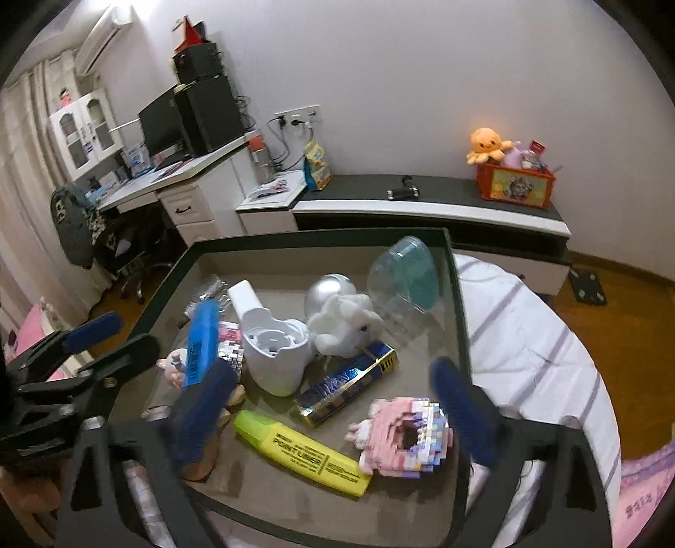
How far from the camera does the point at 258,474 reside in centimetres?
14.4

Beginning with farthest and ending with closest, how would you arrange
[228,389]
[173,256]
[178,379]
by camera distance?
1. [173,256]
2. [178,379]
3. [228,389]

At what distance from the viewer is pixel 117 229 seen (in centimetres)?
126.4

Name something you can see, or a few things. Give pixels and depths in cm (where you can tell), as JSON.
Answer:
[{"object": "white dispenser", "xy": [274, 346], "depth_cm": 16.6}, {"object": "teal clear container", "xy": [405, 278]}, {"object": "white plush", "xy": [346, 325], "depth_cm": 17.0}, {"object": "silver ball", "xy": [329, 291]}, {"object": "box", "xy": [458, 304], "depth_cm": 15.6}, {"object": "striped cloth", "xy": [527, 346], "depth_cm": 16.7}]

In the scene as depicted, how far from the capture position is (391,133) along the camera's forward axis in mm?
1009

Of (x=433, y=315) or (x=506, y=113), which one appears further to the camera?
(x=506, y=113)

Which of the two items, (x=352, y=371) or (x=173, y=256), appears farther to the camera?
(x=173, y=256)

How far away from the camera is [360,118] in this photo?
1001mm

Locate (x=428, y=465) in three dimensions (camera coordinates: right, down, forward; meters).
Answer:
(0.054, 0.099, 0.115)

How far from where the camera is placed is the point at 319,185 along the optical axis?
1137 millimetres

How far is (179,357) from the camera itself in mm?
169

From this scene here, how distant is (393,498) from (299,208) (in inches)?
41.48

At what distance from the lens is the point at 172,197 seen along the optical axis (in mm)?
968

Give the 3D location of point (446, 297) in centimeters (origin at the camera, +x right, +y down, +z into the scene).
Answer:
(9.3, 0.7, 19.9)

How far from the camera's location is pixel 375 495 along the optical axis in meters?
0.124

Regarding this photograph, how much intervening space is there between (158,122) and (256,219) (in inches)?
38.54

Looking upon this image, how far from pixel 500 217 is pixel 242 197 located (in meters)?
1.134

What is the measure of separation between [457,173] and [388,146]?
1.145 feet
